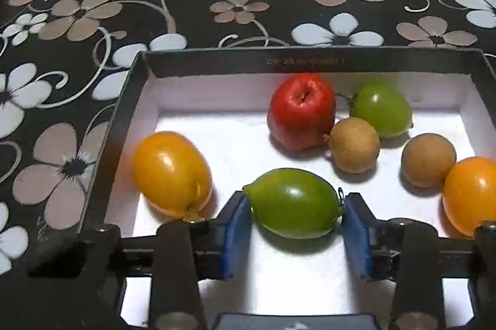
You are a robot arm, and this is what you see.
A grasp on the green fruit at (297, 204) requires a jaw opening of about 3 cm.
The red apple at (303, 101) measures 3 cm across.
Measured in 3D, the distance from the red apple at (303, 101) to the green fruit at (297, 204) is 5 cm.
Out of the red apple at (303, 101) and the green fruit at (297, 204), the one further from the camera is the red apple.
